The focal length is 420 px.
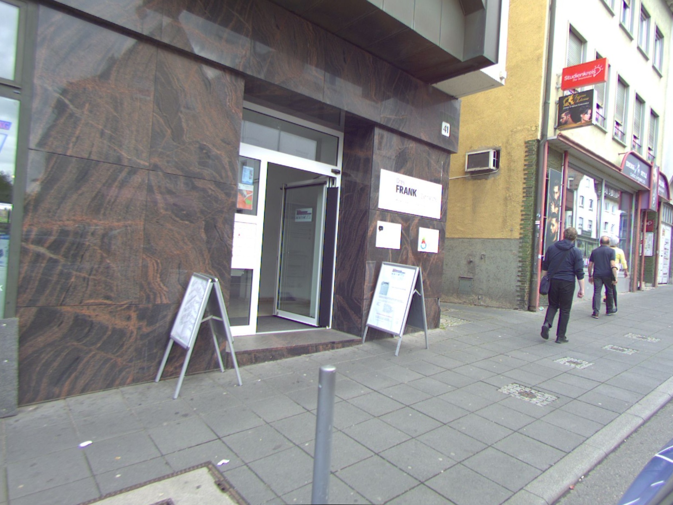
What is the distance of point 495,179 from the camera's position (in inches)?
376

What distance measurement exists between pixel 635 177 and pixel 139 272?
44.9 ft

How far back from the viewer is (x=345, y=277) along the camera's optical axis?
19.9 feet

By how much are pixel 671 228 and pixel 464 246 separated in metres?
12.3

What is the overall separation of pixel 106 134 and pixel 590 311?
30.8 feet

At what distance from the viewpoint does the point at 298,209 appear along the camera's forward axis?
9.31m

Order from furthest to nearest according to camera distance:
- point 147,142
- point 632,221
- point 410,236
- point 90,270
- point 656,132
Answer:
point 656,132 > point 632,221 > point 410,236 > point 147,142 > point 90,270

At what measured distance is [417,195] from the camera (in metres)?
6.38

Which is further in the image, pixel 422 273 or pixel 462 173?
pixel 462 173

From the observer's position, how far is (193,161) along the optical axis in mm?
4106

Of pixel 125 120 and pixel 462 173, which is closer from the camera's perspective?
pixel 125 120

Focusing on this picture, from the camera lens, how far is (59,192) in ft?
11.1

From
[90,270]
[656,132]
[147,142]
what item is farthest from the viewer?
[656,132]

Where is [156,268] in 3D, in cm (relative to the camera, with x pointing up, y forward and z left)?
(-15, 390, 168)

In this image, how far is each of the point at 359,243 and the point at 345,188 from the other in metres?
0.86

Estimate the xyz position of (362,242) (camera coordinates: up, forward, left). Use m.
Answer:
(0.14, 5.83, -0.36)

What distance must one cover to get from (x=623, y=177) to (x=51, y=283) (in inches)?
556

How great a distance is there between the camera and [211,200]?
4.22 metres

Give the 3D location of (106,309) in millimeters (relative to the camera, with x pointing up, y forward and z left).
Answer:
(-486, 3671, 2027)

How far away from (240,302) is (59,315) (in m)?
4.82

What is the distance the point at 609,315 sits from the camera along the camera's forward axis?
28.3ft

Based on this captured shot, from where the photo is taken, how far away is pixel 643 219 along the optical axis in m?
13.4

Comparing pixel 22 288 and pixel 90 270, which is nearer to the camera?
pixel 22 288
